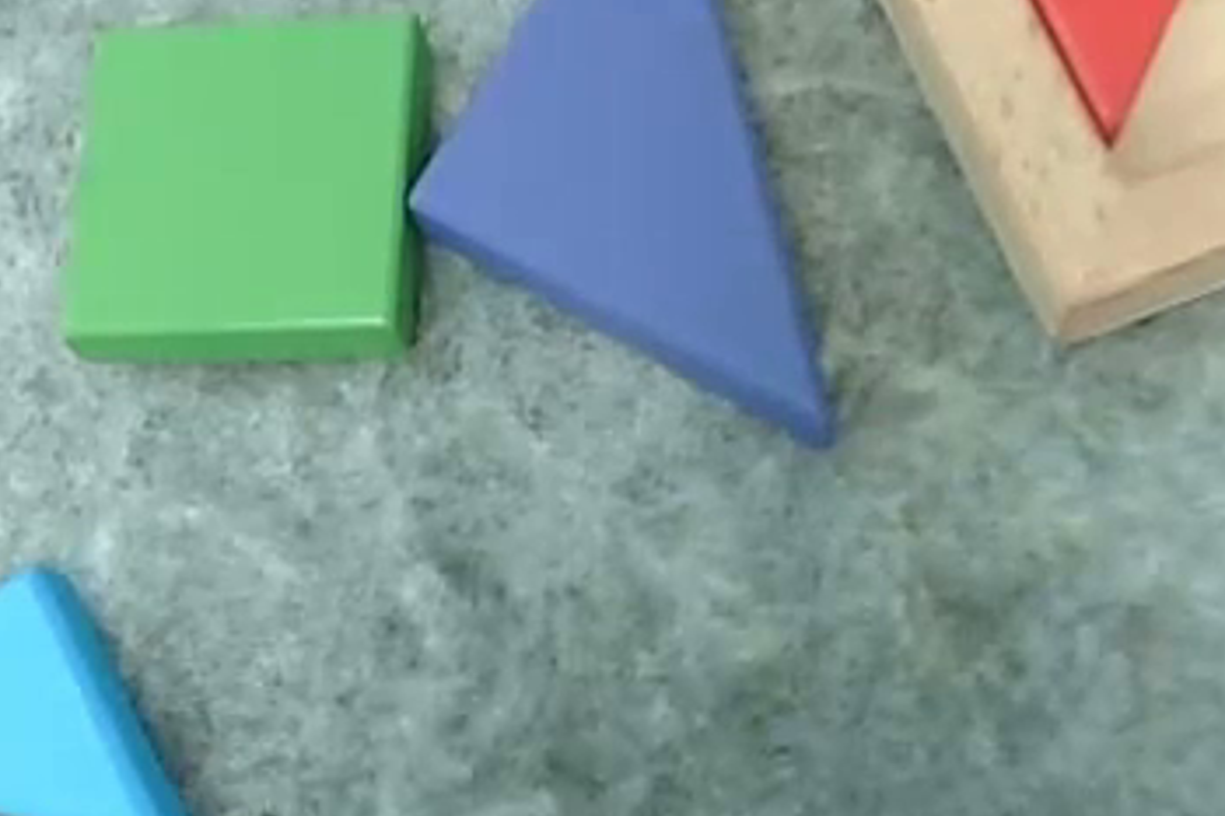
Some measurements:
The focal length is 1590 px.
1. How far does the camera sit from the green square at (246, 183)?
17.4 cm
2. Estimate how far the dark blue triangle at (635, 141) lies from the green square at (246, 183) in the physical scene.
4.2 cm
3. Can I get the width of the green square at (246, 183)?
3.8 cm
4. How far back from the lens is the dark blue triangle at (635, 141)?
16.6 cm
